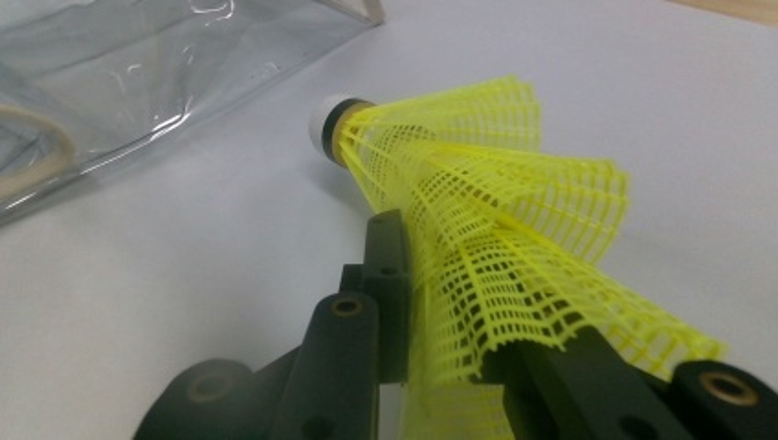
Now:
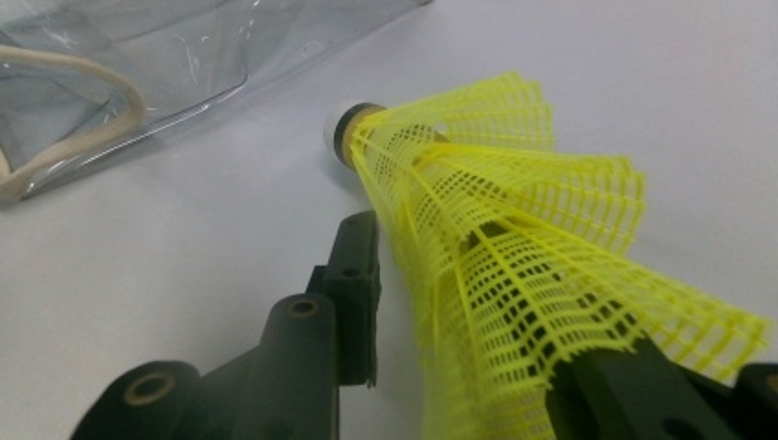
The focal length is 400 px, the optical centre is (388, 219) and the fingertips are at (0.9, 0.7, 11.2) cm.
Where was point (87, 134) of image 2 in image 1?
[11, 177]
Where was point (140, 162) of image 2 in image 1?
[71, 204]
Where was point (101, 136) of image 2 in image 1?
[26, 179]
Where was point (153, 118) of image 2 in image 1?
[85, 157]
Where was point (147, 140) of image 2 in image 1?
[81, 179]
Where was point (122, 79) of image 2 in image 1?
[44, 120]
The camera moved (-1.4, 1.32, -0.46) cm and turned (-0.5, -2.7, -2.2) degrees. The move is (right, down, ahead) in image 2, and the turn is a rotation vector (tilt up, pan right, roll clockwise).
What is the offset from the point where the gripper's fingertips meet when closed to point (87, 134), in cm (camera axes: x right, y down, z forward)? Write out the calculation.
Same point in image 1: (11, 177)
Lens distortion: small
Corrected for the turn = (11, 177) rotated by (0.5, 2.7, 2.2) degrees = (47, 162)
Parallax in x = 47 - 87 = -40 px
Pixels from centre = 47 - 388 = -341 px
Depth = (focal length * move right - pixels from centre * move ahead) / parallax = (400 * (-1.4) - (-341) * (-0.46)) / (-40) = (-560 - 156.86) / (-40) = -716.86 / (-40) = 17.9 cm
Right of the camera = (x - centre x) * depth / focal length = (87 - 388) * 17.9 / 400 = -13.5 cm
Down from the camera = (y - centre y) * depth / focal length = (134 - 219) * 17.9 / 400 = -3.8 cm
From the fingertips = (right, down, depth) - fingertips = (-13.5, -3.8, 17.9) - (0.9, 0.7, 11.2) = (-14.4, -4.5, 6.7) cm
If I closed now, would that point be between the fingertips? no
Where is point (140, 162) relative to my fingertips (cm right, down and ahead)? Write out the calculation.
Same point in image 1: (71, 204)
Lens distortion: small
Corrected for the turn = (71, 204) rotated by (0.5, 2.7, 2.2) degrees = (101, 190)
Parallax in x = 101 - 140 = -39 px
Pixels from centre = 101 - 388 = -287 px
Depth = (focal length * move right - pixels from centre * move ahead) / parallax = (400 * (-1.4) - (-287) * (-0.46)) / (-39) = (-560 - 132.02) / (-39) = -692.02 / (-39) = 17.7 cm
Right of the camera = (x - centre x) * depth / focal length = (140 - 388) * 17.7 / 400 = -11.0 cm
Down from the camera = (y - centre y) * depth / focal length = (162 - 219) * 17.7 / 400 = -2.5 cm
From the fingertips = (right, down, depth) - fingertips = (-11.0, -2.5, 17.7) - (0.9, 0.7, 11.2) = (-11.9, -3.2, 6.5) cm
If I closed now, would that point be between the fingertips? no
